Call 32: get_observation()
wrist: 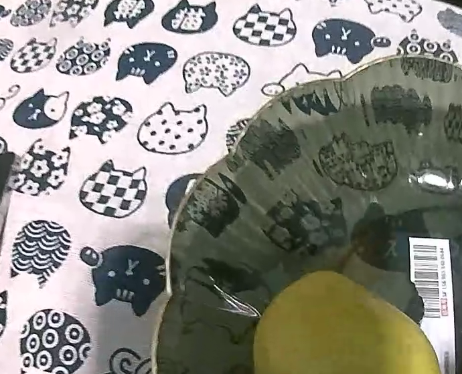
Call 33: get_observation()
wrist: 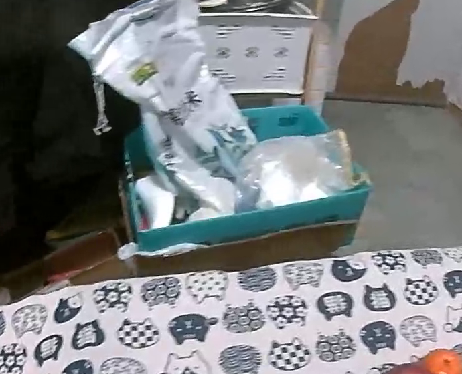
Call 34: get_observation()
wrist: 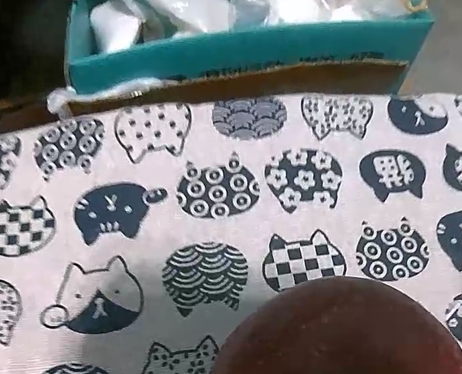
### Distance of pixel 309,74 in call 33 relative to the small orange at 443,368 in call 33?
The straight-line distance between the small orange at 443,368 in call 33 and pixel 309,74 in call 33 is 616 millimetres.

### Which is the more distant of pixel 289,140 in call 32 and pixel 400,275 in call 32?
Depth comparison of pixel 289,140 in call 32 and pixel 400,275 in call 32: the farther is pixel 289,140 in call 32.

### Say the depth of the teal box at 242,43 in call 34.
From the lens, the teal box at 242,43 in call 34 is about 342 millimetres away.

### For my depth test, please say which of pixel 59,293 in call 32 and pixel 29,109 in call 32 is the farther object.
Given pixel 59,293 in call 32 and pixel 29,109 in call 32, the farther one from the lens is pixel 29,109 in call 32.

